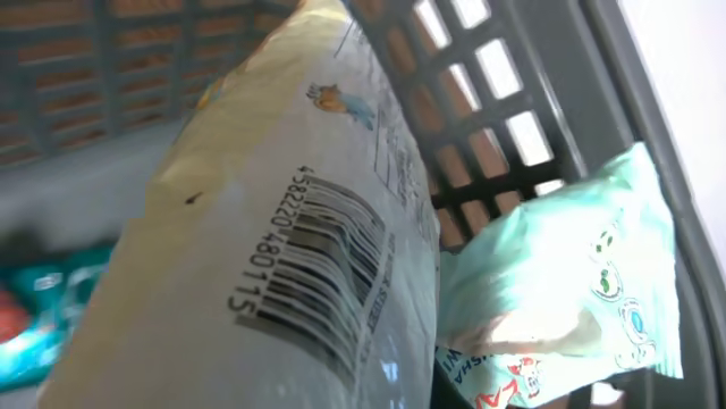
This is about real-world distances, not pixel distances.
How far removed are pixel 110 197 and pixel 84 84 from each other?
91 millimetres

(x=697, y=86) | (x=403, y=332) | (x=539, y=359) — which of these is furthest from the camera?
(x=697, y=86)

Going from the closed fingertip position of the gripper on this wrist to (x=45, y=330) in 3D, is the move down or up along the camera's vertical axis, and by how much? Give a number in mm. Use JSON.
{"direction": "down", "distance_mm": 32}

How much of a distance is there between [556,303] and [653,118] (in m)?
0.088

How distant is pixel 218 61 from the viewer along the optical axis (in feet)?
0.747

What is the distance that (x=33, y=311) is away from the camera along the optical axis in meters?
0.192

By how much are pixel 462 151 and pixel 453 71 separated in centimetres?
4.3

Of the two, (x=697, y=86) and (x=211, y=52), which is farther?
(x=697, y=86)

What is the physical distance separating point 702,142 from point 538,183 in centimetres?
32.4

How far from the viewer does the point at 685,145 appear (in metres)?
0.382

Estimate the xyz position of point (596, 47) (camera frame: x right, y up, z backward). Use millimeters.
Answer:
(91, 62, -143)

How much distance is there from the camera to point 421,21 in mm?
184

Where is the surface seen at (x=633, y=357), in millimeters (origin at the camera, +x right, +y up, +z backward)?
(94, -53, -128)

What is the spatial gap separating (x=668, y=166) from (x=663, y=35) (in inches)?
11.76

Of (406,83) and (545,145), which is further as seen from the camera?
(406,83)

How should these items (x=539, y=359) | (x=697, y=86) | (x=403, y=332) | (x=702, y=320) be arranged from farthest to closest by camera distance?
(x=697, y=86)
(x=702, y=320)
(x=539, y=359)
(x=403, y=332)

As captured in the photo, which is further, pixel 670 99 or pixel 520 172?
pixel 670 99

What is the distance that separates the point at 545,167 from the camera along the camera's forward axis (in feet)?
0.581

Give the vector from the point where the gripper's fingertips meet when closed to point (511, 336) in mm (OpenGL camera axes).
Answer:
(51, -11, -30)

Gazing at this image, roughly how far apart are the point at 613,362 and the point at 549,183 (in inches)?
3.32

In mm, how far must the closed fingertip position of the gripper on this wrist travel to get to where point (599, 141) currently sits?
133

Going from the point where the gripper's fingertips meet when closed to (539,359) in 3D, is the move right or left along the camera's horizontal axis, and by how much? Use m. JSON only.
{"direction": "right", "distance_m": 0.061}

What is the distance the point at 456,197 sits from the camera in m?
0.219

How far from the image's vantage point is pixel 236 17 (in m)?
0.197

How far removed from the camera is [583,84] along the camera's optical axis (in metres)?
0.151

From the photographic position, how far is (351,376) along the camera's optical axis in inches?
2.70

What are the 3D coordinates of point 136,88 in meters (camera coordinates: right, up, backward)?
(-0.131, 0.067, -0.210)
